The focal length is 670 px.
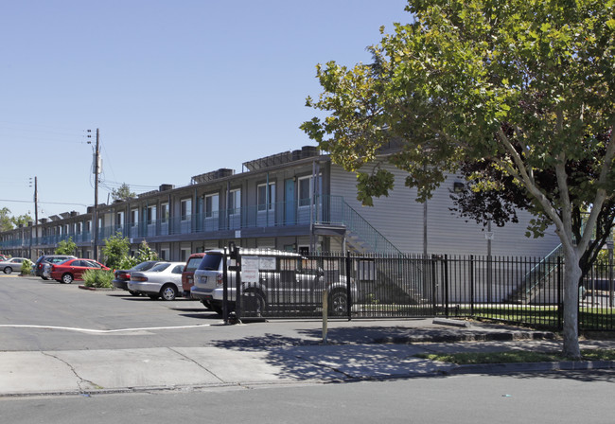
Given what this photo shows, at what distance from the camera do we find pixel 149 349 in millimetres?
12242

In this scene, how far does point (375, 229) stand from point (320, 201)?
2.52 m

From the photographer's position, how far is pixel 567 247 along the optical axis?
13273 millimetres

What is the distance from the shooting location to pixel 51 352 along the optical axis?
11602mm

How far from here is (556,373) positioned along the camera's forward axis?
11773mm

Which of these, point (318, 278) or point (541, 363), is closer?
point (541, 363)

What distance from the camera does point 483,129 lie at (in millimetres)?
11758

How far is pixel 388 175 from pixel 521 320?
6193mm

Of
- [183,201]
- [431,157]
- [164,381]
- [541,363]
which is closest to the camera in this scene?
[164,381]

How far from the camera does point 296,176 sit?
30016mm

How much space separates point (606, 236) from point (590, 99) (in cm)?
648

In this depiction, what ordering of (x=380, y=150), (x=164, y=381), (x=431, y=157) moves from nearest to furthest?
(x=164, y=381) → (x=431, y=157) → (x=380, y=150)

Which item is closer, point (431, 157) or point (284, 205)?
point (431, 157)

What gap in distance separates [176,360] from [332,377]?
8.84ft

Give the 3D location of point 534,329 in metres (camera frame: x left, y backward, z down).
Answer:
(-5.98, -17.64, 3.11)

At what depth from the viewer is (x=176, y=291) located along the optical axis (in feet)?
85.2

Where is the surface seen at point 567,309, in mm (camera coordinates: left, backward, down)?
(-5117, -13164, 1911)

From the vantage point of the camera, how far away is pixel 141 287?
25.3 meters

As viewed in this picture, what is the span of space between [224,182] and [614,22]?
24826 mm

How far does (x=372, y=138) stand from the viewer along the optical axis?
14938mm

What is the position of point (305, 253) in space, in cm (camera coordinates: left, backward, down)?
(6, -1833, 113)

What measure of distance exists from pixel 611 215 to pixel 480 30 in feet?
30.2

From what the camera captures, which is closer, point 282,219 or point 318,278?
point 318,278
